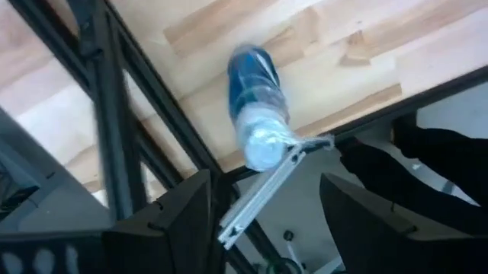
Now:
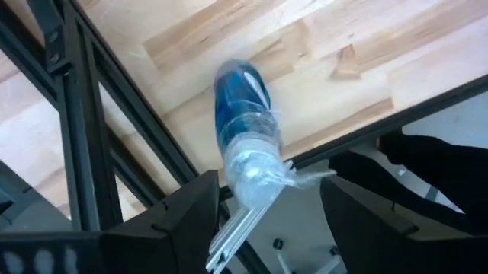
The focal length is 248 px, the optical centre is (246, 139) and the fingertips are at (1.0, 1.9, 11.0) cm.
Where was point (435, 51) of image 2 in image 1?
[442, 38]
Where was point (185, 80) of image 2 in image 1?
[201, 65]
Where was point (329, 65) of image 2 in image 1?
[338, 51]
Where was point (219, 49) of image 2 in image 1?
[234, 36]
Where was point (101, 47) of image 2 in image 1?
[126, 35]
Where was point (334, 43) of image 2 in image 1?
[343, 29]
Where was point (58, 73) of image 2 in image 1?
[89, 57]
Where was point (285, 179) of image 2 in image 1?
[291, 140]
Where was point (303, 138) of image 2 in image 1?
[311, 123]
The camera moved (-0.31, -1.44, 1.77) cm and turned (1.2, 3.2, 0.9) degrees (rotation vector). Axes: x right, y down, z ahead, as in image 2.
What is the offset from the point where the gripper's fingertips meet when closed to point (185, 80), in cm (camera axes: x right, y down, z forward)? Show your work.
Same point in image 1: (201, 65)
Lens distortion: small
Without the rotation = (201, 65) rotated by (-1.2, -3.2, -0.9) degrees = (186, 71)
Shift in y = 71 - 80 = -9 px, too small to triangulate
Estimated depth ≈ 26.8 cm
Right of the camera = (x - centre x) · depth / focal length = (185 - 246) · 26.8 / 248 = -6.6 cm
Down from the camera = (y - centre y) · depth / focal length = (80 - 139) · 26.8 / 248 = -6.4 cm
Offset = (right, down, depth) - fingertips = (-6.6, -6.4, 26.8) - (1.0, 1.9, 11.0) = (-7.6, -8.3, 15.8) cm
Between the fingers? no
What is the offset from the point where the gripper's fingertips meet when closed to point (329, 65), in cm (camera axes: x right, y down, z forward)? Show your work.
Same point in image 1: (338, 51)
Lens distortion: small
Without the rotation = (338, 51) rotated by (-1.2, -3.2, -0.9) degrees = (321, 57)
Shift in x = 321 - 329 = -8 px, too small to triangulate
Estimated depth ≈ 26.2 cm
Right of the camera = (x - centre x) · depth / focal length = (329 - 246) · 26.2 / 248 = 8.8 cm
Down from the camera = (y - centre y) · depth / focal length = (65 - 139) · 26.2 / 248 = -7.8 cm
Offset = (right, down, depth) - fingertips = (8.8, -7.8, 26.2) - (1.0, 1.9, 11.0) = (7.8, -9.7, 15.2) cm
Between the fingers? no
